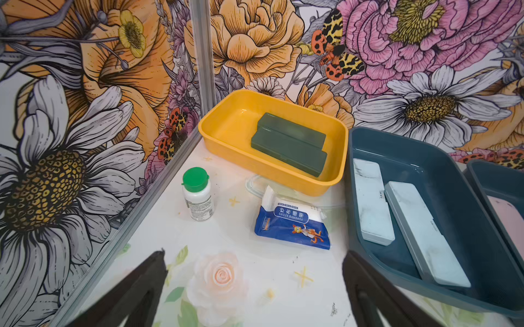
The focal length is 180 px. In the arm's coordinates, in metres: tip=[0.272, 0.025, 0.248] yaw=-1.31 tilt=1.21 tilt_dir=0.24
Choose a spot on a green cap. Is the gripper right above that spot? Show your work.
Green cap: at (195, 179)
Going straight down, the gripper lands at: (244, 310)
Error right in the picture ≈ -0.087 m
Error up in the picture ≈ 0.148 m
Picture right, in the arm's axes = (cos(yaw), sin(yaw)) = (cos(-1.31), sin(-1.31)) = (0.258, -0.966)
Picture up, in the arm's axes = (-sin(yaw), cos(yaw)) = (0.966, 0.258)
Move = error right × picture right + error up × picture up = -0.087 × (0.258, -0.966) + 0.148 × (0.966, 0.258) = (0.121, 0.122) m
New position = tip + move = (0.272, 0.025) + (0.121, 0.122) = (0.393, 0.147) m
Distance to move = √(0.121² + 0.122²) = 0.172 m
Lined up (within 0.02 m)? 0.172 ≥ 0.02, so no
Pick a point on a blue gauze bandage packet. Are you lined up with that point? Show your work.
Blue gauze bandage packet: at (293, 223)
Going straight down, the gripper lands at: (244, 310)
Error right in the picture ≈ 0.086 m
Error up in the picture ≈ 0.120 m
Picture right, in the arm's axes = (cos(yaw), sin(yaw)) = (cos(-1.31), sin(-1.31)) = (0.258, -0.966)
Picture up, in the arm's axes = (-sin(yaw), cos(yaw)) = (0.966, 0.258)
Move = error right × picture right + error up × picture up = 0.086 × (0.258, -0.966) + 0.120 × (0.966, 0.258) = (0.138, -0.052) m
New position = tip + move = (0.272, 0.025) + (0.138, -0.052) = (0.410, -0.027) m
Distance to move = √(0.138² + (-0.052)²) = 0.147 m
Lined up (within 0.02 m)? 0.147 ≥ 0.02, so no
